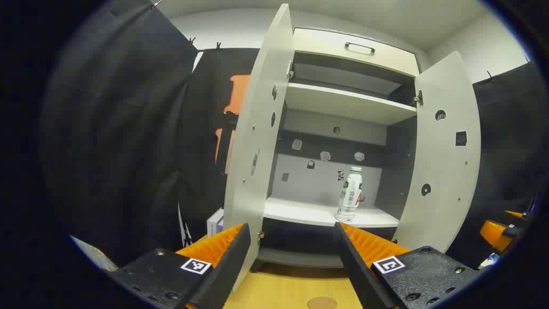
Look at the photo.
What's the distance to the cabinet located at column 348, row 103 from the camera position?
54.4 centimeters.
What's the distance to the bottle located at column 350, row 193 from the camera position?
47.4 centimeters.
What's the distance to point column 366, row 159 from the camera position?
69.9 centimeters.
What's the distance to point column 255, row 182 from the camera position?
34.1 centimeters.
